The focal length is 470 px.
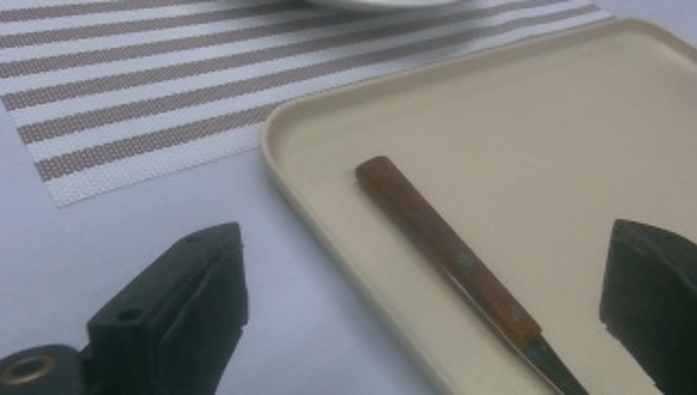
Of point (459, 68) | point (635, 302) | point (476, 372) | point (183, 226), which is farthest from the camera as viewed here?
point (459, 68)

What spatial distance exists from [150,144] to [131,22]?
0.321 ft

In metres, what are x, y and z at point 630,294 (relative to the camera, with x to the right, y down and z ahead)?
(0.052, 0.018, 0.083)

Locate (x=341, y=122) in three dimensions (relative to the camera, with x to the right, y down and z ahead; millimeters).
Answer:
(-3, -37, 237)

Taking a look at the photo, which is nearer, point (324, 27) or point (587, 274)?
point (587, 274)

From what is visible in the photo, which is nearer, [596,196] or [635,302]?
[635,302]

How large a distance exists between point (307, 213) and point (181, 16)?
0.547 feet

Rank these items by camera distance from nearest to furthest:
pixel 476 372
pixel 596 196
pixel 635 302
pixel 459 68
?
1. pixel 635 302
2. pixel 476 372
3. pixel 596 196
4. pixel 459 68

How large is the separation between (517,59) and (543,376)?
22.1 centimetres

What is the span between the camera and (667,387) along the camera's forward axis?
0.241ft

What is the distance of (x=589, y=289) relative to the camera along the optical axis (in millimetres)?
194

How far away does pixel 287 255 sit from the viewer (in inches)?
7.20

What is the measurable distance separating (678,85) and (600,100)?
0.302 feet

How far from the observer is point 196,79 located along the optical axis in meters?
0.244

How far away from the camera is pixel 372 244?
190 millimetres

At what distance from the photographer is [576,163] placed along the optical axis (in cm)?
25.2

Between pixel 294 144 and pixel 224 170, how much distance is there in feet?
0.111

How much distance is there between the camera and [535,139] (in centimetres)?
26.0

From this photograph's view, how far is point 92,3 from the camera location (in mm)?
272

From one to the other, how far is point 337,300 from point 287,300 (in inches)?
0.72

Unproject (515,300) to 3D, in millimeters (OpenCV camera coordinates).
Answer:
(65, 40, 178)

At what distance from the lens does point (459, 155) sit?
0.238 meters

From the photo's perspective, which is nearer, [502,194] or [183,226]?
[183,226]
